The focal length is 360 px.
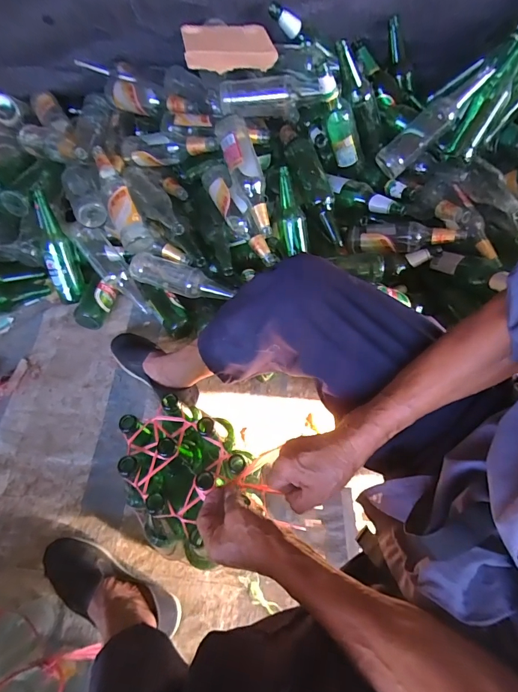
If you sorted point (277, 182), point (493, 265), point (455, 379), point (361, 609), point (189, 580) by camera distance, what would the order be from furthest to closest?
point (277, 182), point (493, 265), point (189, 580), point (455, 379), point (361, 609)

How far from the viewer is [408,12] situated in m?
0.78

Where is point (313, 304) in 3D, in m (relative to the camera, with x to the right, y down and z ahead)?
(0.068, -0.053, 0.449)

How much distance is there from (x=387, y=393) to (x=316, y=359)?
0.336 ft

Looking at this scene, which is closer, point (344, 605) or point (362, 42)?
point (344, 605)

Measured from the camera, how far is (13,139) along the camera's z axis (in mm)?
913

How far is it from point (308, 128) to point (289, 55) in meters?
0.17

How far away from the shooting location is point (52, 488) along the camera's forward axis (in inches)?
27.67

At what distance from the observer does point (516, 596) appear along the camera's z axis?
10.78 inches

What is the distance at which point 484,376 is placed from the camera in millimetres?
362

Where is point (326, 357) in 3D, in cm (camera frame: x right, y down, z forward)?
(8.6, 1.5, 45.9)

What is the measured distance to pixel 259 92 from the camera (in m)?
0.76

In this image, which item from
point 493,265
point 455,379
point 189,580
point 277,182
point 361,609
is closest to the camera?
point 361,609

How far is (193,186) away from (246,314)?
51.7cm

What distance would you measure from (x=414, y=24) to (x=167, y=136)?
0.61m

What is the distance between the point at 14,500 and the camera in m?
0.69

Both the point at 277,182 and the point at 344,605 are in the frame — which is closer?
the point at 344,605

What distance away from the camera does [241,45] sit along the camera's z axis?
789mm

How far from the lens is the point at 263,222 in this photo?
77.5cm

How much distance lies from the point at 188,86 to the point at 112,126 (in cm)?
21.6

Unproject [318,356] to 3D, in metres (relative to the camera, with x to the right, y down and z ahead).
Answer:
(0.077, 0.014, 0.465)

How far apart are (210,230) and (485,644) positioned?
0.80 meters

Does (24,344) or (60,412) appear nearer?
(60,412)
